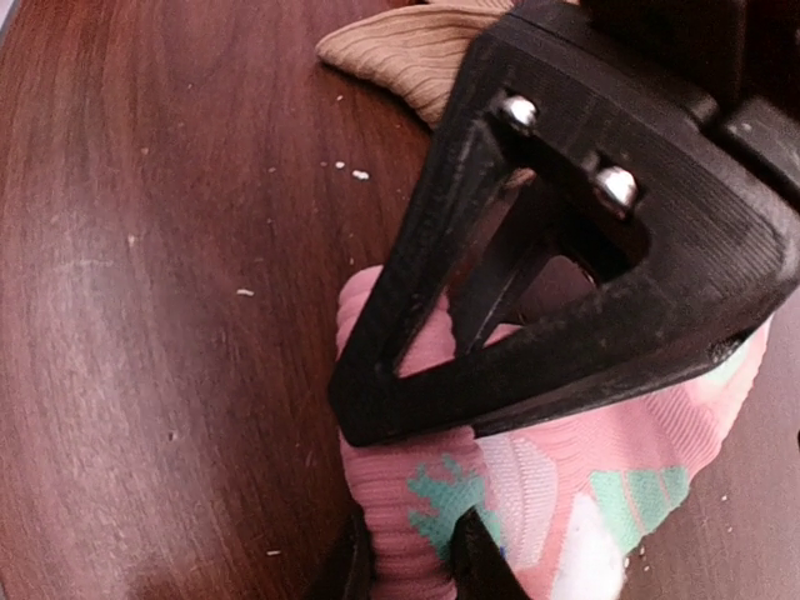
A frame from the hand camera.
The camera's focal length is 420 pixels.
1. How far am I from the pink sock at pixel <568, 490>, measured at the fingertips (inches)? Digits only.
1.9
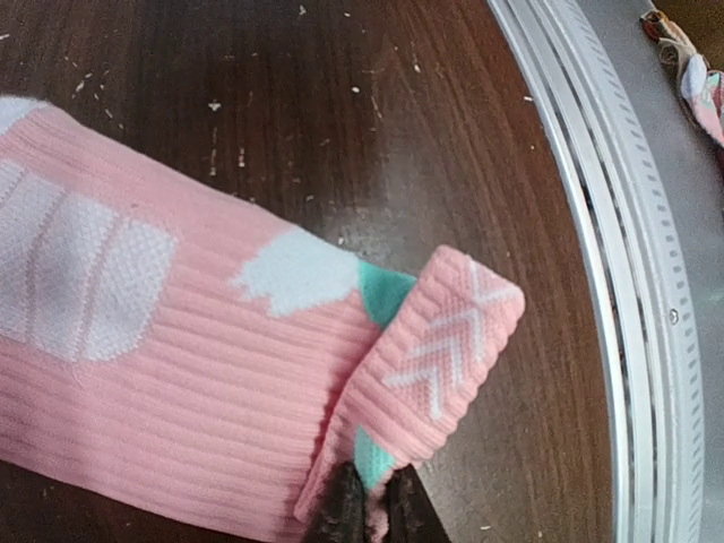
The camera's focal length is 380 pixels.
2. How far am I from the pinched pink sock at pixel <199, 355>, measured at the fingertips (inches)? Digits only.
2.2
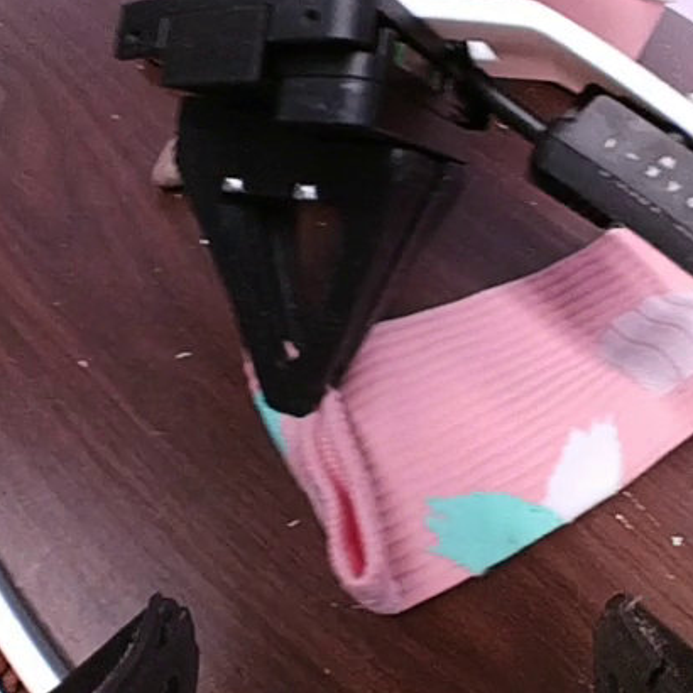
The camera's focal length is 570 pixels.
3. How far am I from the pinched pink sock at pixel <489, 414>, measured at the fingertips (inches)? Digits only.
3.6
